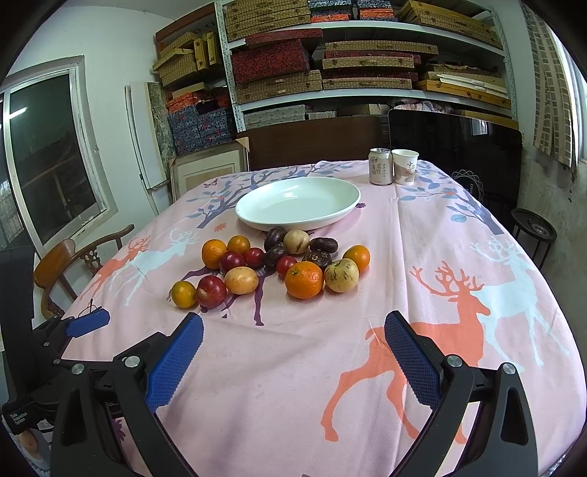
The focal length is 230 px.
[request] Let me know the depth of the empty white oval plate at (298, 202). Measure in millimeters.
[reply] 499 mm
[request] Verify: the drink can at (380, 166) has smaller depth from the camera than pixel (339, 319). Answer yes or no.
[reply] no
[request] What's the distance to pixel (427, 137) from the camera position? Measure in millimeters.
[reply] 972 mm
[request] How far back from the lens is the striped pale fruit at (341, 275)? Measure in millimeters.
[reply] 249 mm
